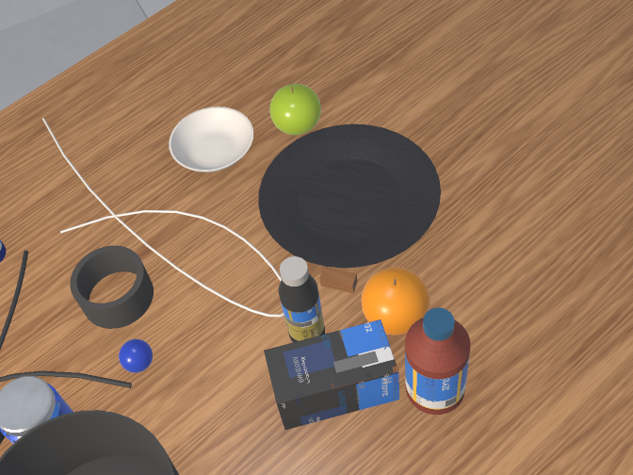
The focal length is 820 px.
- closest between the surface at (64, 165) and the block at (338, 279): the block at (338, 279)
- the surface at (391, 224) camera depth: 106.3 cm
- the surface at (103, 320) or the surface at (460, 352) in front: the surface at (460, 352)
